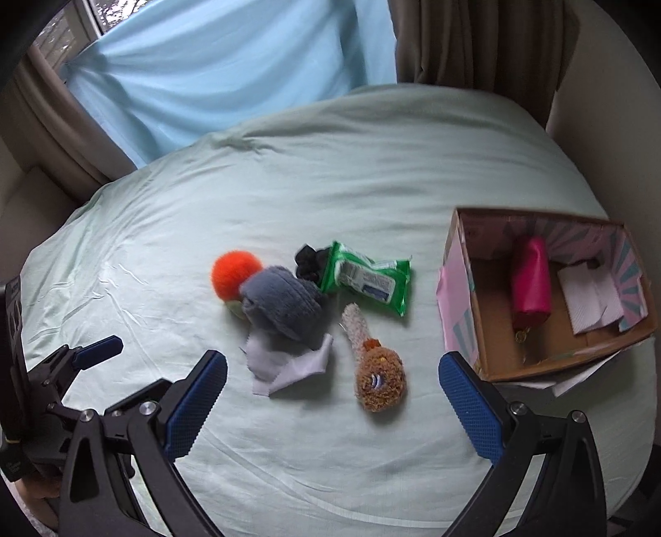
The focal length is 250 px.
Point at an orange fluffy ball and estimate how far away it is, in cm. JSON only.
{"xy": [234, 275], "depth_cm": 30.0}
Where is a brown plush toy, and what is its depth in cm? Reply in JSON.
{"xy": [378, 378], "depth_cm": 23.8}
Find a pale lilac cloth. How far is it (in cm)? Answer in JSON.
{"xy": [289, 366], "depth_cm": 27.1}
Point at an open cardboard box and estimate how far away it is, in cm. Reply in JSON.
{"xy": [463, 318], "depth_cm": 21.1}
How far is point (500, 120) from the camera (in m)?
0.408
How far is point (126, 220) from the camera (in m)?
0.544
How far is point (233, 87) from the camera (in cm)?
66.8
